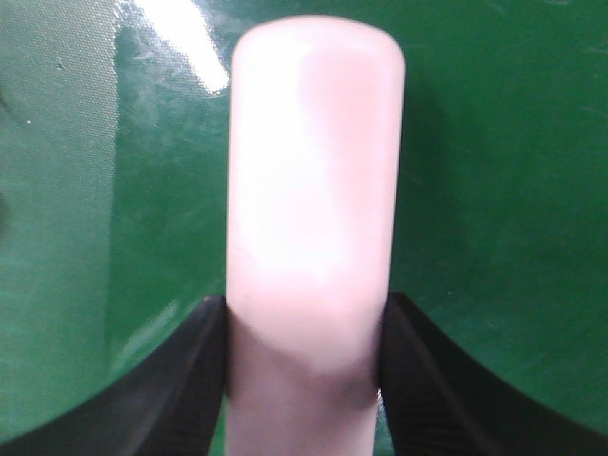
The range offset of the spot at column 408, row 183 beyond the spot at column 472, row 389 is 13 cm.
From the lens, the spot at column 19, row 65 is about 20 cm away.
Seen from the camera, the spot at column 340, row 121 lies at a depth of 11 cm.
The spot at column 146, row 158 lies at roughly 21 cm from the camera.
